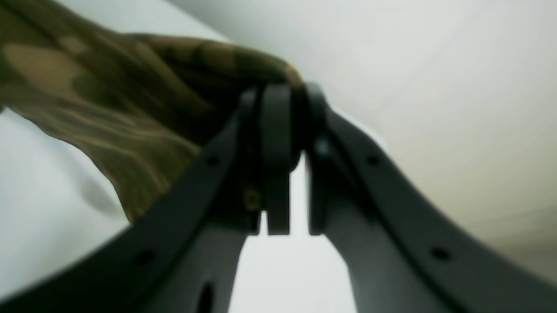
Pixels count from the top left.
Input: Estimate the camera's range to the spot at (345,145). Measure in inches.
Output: 3.4 in
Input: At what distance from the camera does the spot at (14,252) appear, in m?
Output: 0.308 m
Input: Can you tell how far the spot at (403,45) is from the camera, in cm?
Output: 57.5 cm
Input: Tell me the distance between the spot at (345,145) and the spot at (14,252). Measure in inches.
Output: 13.0 in
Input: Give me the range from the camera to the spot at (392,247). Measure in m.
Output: 0.062 m
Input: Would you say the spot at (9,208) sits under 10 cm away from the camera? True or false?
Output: false
